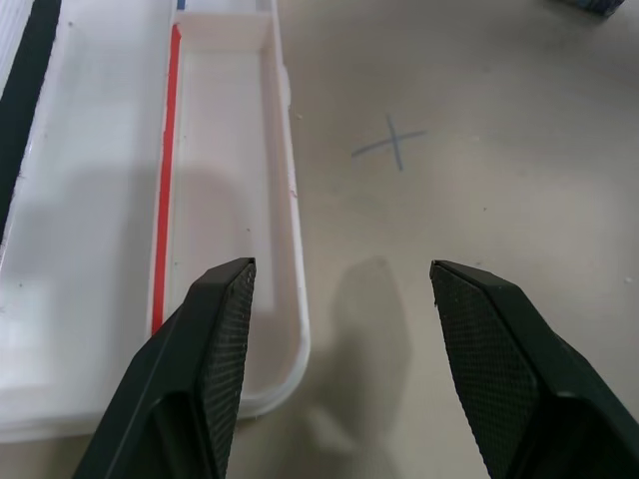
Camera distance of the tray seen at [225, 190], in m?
approx. 0.150 metres
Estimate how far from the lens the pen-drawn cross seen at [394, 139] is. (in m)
approx. 0.172 metres
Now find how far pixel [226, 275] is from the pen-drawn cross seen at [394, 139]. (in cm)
approx. 11.6 centimetres
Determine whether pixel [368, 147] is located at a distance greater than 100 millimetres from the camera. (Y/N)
Y
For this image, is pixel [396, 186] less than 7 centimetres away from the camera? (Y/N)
N
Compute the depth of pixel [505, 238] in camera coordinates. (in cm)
approx. 15.6 centimetres
